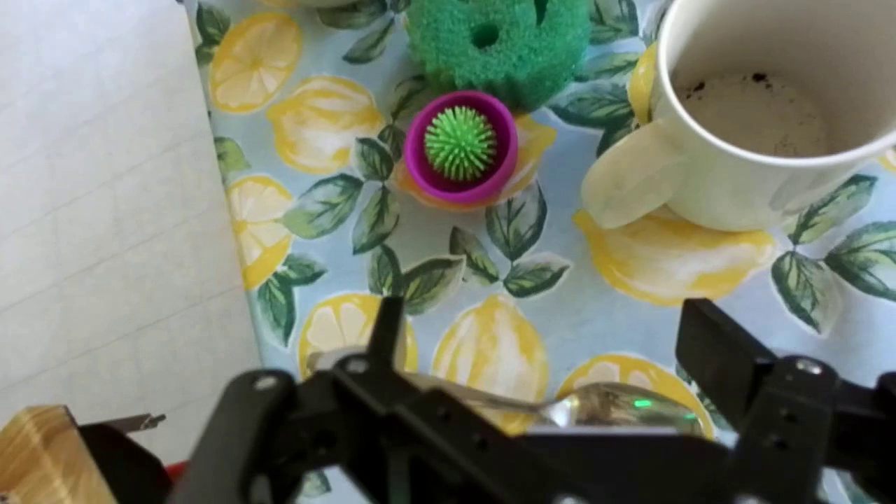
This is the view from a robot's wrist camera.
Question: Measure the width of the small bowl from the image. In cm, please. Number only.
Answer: 6.0

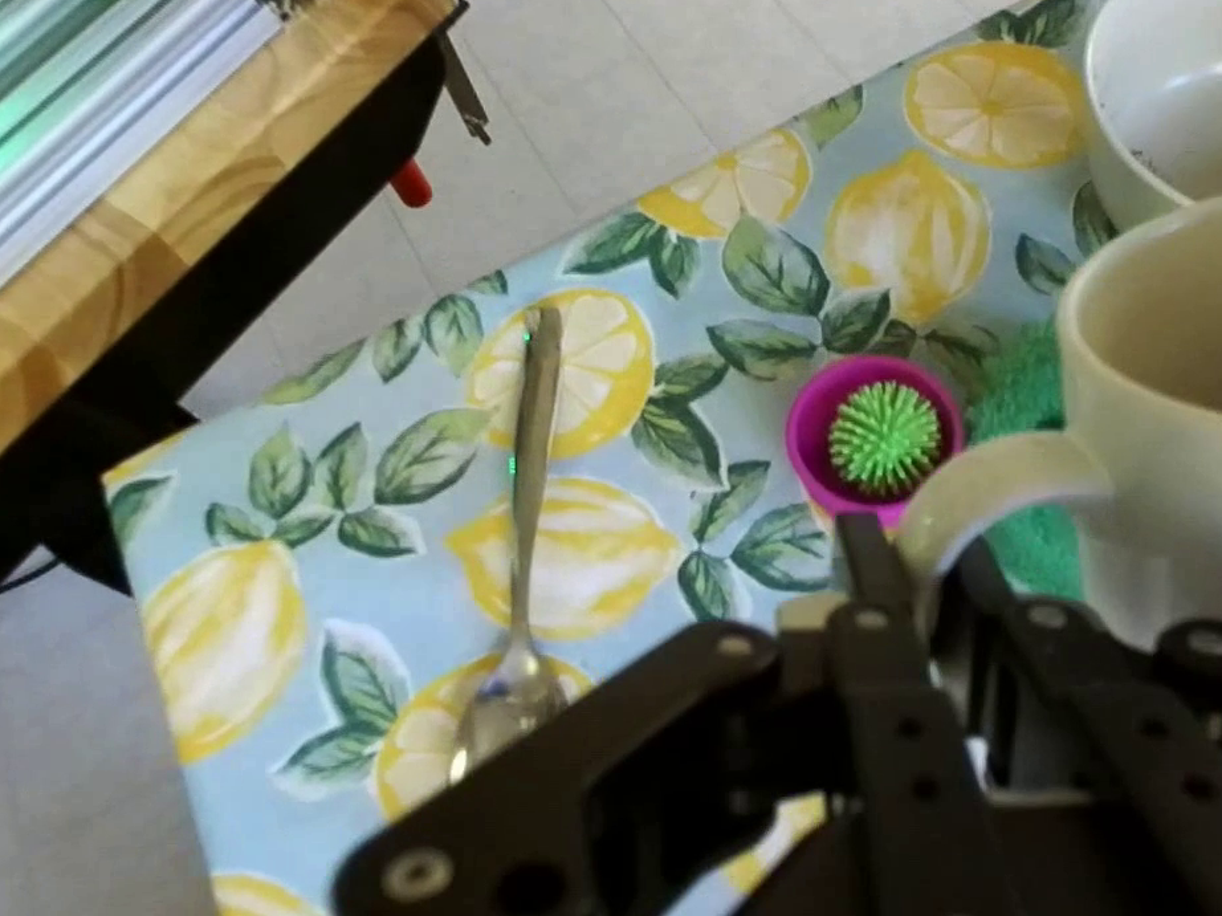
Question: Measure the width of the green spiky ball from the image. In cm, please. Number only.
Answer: 3.8

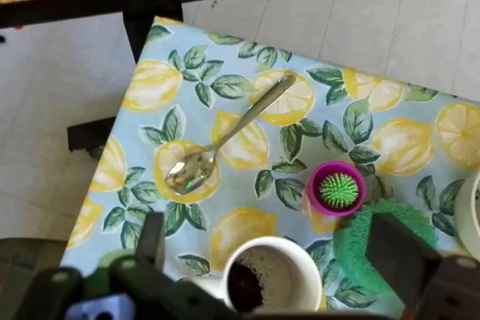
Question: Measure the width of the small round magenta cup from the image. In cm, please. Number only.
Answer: 6.1

